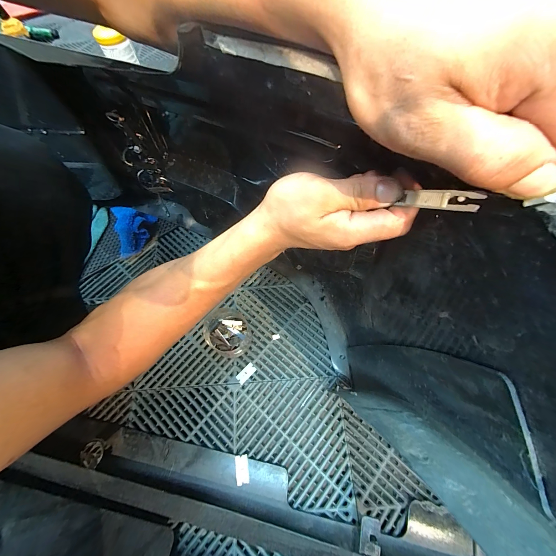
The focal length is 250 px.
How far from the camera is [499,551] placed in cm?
12.2

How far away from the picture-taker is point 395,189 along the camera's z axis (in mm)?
181

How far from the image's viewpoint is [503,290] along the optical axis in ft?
0.474

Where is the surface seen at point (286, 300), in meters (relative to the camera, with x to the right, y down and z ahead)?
(0.019, 0.050, 0.553)

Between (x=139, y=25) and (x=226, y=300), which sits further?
(x=226, y=300)

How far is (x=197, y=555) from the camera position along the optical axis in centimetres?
38.9

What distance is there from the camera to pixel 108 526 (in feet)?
1.223

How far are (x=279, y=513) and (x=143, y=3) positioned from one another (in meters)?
0.606

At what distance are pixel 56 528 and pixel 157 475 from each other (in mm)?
144

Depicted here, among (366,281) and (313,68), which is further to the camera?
(366,281)

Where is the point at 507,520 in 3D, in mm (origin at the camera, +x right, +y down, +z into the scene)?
(125, 132, 136)

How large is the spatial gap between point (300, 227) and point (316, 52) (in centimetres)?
10.6

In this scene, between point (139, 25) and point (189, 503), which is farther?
point (189, 503)

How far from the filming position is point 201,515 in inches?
14.79

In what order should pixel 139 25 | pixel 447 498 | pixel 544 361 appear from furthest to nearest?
pixel 139 25 → pixel 447 498 → pixel 544 361

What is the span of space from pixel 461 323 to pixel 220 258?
20.5 centimetres

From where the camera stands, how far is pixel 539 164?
9.2 centimetres

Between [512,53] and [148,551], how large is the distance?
1.933ft

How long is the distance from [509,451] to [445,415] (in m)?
0.065

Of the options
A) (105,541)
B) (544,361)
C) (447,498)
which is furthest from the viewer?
(105,541)

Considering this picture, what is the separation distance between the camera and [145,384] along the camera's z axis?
48.9 cm

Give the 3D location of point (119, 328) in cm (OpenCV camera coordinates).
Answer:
(-15.0, 4.8, 23.8)

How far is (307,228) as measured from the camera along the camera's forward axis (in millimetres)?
198
